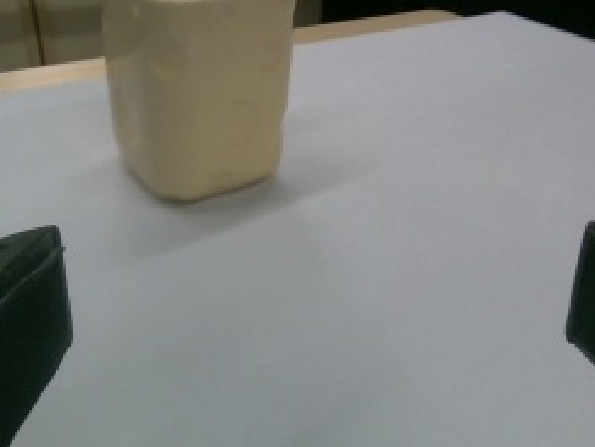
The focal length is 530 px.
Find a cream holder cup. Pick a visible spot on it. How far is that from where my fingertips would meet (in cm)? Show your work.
Where the fingertips would meet: at (311, 245), depth ≈ 11.4 cm
Cream holder cup: at (196, 47), depth ≈ 23.6 cm
Forward = object depth - fingertip depth = 23.6 - 11.4 = 12.2 cm
Right of the fingertips ≈ -4.1 cm
Down from the fingertips ≈ -8.0 cm
Straight-line distance = sqrt(forward^2 + right^2 + down^2) = sqrt(12.2^2 + (-4.1)^2 + (-8.0)^2) = 15.2 cm
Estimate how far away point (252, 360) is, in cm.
20.7
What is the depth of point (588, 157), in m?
0.367
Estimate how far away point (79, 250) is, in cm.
25.3
